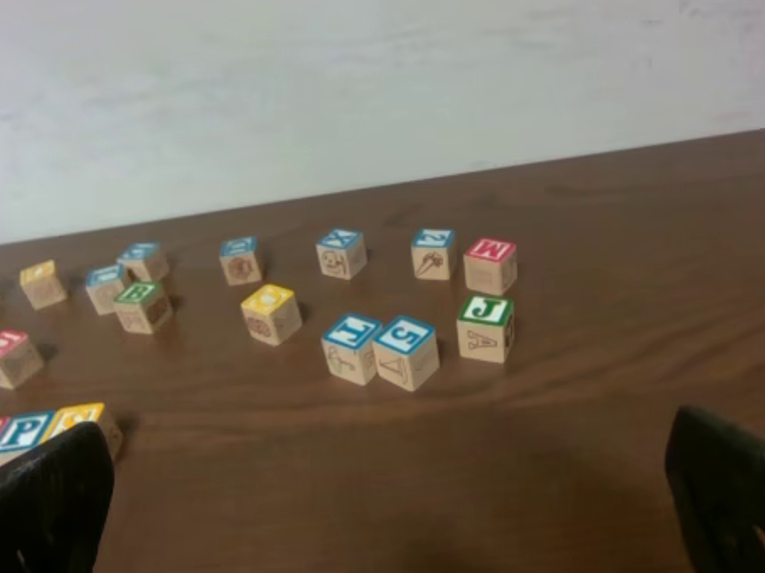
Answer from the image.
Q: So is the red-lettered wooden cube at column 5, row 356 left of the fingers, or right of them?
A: left
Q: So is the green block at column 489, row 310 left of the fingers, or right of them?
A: right
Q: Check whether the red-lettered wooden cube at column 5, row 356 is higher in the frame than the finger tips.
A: yes
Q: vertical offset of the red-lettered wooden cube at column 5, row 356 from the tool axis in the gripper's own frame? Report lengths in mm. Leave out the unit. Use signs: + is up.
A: -151
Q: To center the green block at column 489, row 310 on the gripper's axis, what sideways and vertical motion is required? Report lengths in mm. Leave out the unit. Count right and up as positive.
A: (69, -97)
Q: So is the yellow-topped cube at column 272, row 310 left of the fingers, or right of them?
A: left
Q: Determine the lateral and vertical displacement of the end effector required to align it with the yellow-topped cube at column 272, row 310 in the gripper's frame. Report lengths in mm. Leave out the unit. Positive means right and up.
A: (-75, -117)
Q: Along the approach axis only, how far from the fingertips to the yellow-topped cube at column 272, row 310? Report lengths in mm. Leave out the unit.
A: 265
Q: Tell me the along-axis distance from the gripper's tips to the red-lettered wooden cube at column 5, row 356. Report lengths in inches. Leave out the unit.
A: 10.1
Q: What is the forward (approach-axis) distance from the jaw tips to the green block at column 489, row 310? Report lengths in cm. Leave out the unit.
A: 23.0
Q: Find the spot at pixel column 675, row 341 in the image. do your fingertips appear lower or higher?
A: lower
